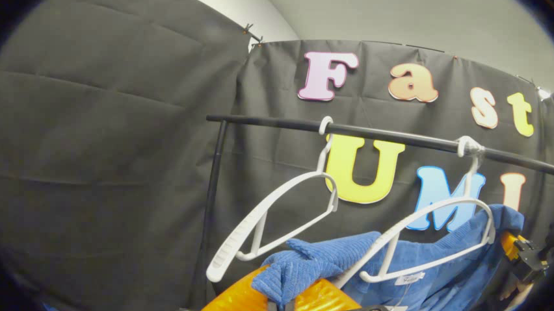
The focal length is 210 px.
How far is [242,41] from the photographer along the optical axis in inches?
47.31

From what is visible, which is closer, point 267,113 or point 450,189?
point 450,189

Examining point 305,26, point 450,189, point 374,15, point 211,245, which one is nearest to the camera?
point 450,189

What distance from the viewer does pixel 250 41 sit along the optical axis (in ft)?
4.094

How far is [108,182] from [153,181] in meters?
0.209

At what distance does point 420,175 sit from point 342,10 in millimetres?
2390

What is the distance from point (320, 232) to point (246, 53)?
4.158 ft

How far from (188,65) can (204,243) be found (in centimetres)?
94.5

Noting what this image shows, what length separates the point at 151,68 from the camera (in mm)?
745

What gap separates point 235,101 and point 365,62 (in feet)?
2.517

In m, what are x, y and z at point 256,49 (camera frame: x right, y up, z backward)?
(-0.133, 0.784, -1.175)

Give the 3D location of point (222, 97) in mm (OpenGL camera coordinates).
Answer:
(-300, 367, -1077)

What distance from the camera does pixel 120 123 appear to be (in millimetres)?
655

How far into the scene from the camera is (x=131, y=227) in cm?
67.2

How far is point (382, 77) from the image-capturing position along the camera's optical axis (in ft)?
2.852

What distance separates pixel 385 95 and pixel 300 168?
571 mm

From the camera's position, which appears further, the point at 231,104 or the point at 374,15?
the point at 374,15

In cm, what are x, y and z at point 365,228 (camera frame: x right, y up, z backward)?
(34.9, -32.7, -71.5)

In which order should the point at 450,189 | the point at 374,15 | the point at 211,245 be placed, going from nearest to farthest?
1. the point at 450,189
2. the point at 211,245
3. the point at 374,15

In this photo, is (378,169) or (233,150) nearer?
(378,169)

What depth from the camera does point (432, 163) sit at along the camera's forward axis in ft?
2.300

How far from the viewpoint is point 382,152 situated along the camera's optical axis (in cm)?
79.3

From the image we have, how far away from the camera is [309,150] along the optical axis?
2.982 ft
